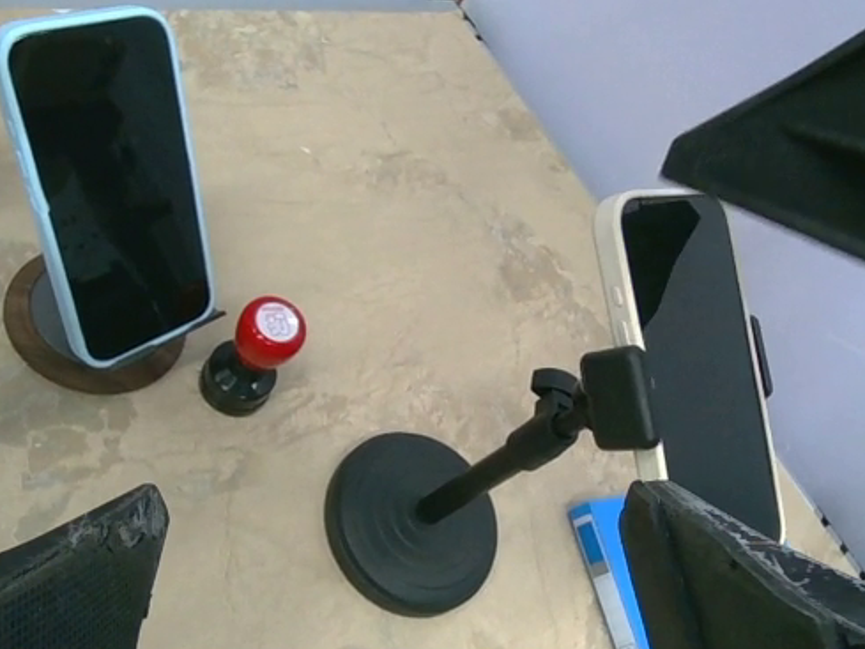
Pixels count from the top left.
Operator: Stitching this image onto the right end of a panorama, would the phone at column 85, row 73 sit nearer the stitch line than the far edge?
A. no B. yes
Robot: B
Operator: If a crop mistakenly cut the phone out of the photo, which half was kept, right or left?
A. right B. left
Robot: A
